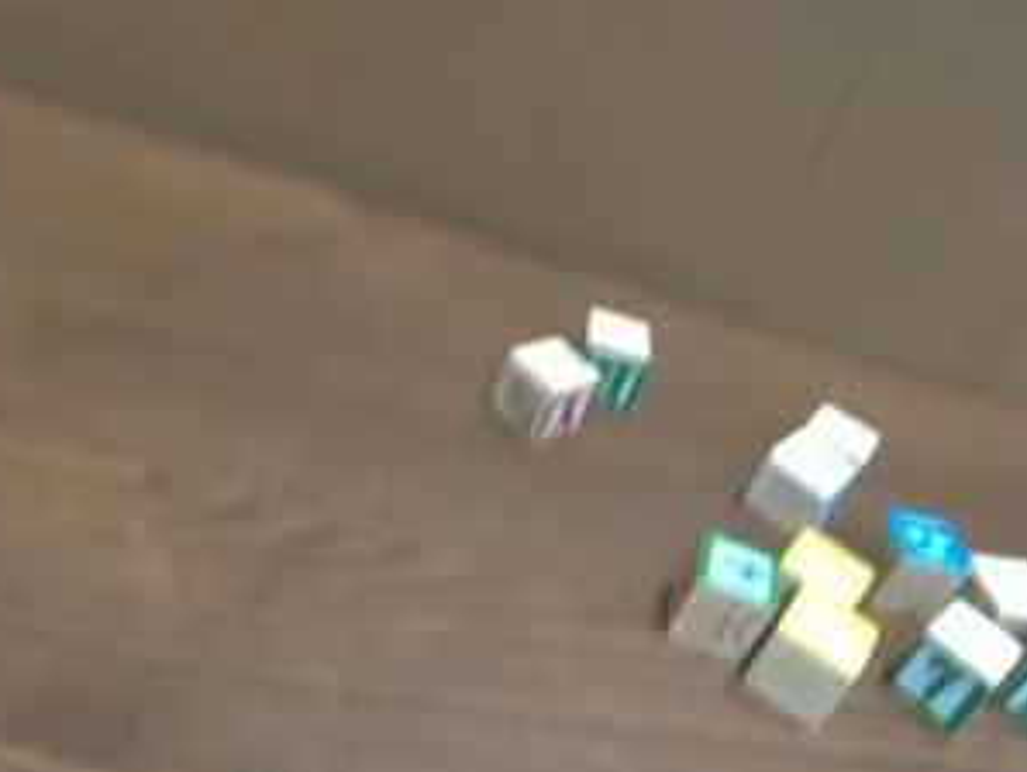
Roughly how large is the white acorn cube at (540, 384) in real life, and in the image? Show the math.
Physical size ≈ 4.3 cm
Edges: (510, 354), (581, 424)
Apparent size = sqrt((581 - 510)^2 + (424 - 354)^2) = 100 px
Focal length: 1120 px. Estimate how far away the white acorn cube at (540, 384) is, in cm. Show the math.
Distance from the camera = focal length * physical size / apparent size = 1120 * 4.3 / 100 = 48.2 cm
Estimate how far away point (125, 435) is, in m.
0.408
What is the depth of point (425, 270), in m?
0.572
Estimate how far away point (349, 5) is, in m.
0.564
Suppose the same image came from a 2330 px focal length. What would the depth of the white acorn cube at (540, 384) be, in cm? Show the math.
Distance from the camera = focal length * physical size / apparent size = 2330 * 4.3 / 100 = 100.2 cm
